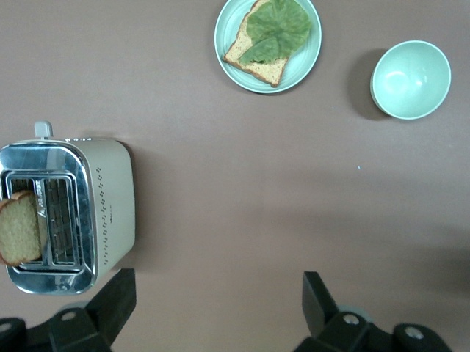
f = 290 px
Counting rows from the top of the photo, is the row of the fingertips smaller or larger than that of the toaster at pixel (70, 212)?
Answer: larger
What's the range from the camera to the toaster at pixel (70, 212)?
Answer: about 43.9 cm
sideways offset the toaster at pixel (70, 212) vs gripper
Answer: left 25.0 cm
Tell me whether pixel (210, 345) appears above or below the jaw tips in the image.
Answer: below
